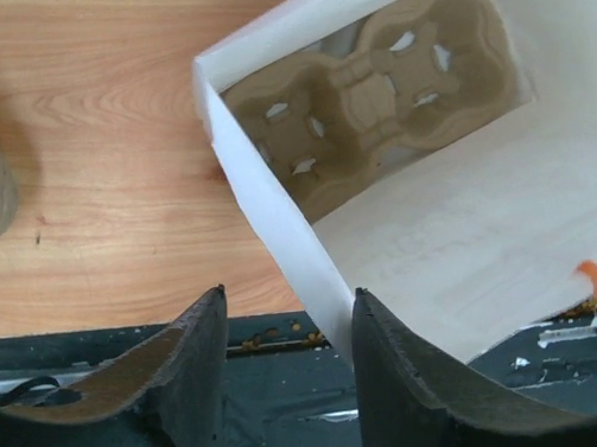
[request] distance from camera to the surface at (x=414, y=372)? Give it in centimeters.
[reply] 8.6 centimeters
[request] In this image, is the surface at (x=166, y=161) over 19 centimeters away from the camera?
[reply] yes
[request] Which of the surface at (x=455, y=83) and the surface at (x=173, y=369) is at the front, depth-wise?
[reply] the surface at (x=173, y=369)
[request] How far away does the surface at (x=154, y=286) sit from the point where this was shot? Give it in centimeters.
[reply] 39.5 centimeters
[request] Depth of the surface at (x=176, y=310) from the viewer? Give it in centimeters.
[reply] 40.3 centimeters
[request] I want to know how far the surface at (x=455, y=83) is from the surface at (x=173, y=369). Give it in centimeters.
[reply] 27.6 centimeters
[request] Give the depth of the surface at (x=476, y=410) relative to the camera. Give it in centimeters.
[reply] 6.8 centimeters
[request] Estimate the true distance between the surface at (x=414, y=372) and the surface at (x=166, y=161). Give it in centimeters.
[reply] 32.5 centimeters
